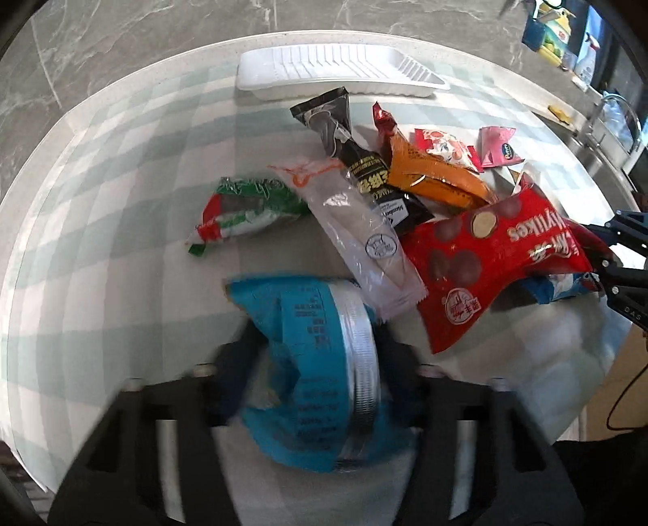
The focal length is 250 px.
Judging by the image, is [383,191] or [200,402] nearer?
[200,402]

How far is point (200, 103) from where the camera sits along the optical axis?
25.3 cm

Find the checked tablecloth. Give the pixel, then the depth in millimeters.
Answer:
(121,170), 192 millimeters

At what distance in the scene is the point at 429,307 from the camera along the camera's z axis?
0.123 meters

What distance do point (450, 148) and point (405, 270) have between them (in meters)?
0.146

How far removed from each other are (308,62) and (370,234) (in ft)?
1.245

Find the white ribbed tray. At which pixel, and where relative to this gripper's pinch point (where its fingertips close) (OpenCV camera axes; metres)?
[335, 70], offset (0.030, -0.325, 0.171)

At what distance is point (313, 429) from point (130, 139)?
351mm

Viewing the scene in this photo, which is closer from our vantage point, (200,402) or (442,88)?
(200,402)

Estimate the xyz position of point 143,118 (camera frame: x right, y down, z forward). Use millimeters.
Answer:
(-245, -202, 250)

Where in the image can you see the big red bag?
[498,259]

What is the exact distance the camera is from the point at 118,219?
157 mm

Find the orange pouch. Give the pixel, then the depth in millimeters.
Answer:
[437, 178], 144 millimeters

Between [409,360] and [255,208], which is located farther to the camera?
[255,208]

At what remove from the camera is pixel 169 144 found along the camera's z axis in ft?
0.686

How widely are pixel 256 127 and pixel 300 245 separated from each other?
0.481 ft

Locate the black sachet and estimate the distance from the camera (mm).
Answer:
[356, 162], 140 mm

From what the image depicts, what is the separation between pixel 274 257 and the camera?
14.6cm

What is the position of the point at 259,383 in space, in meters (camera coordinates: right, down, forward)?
(-0.028, 0.060, 0.109)

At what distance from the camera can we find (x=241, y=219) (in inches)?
5.07

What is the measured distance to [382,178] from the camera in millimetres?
138

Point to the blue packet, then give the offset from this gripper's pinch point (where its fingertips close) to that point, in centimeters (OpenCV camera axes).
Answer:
(320,363), offset (0.1, -0.3, -5.9)

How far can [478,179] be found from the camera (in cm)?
14.9
